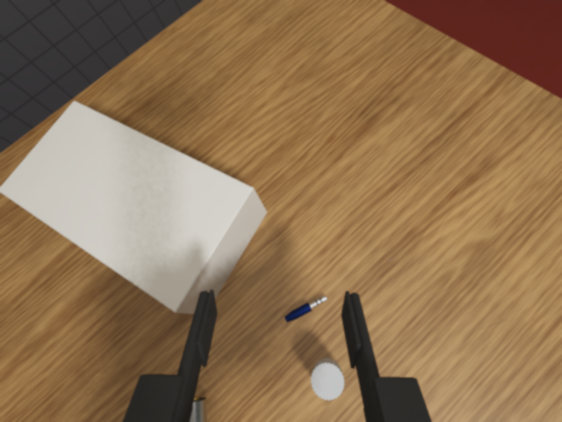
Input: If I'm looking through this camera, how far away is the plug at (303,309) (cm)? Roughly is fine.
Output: Around 22 cm.
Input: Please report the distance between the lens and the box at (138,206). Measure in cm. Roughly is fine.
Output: 22 cm from the camera.
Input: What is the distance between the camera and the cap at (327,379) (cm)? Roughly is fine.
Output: Depth: 19 cm.
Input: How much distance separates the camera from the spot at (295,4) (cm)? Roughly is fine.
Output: It's about 34 cm away.
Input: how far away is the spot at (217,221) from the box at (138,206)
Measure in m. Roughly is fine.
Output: It's about 0.06 m.
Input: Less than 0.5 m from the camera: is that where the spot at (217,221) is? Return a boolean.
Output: true
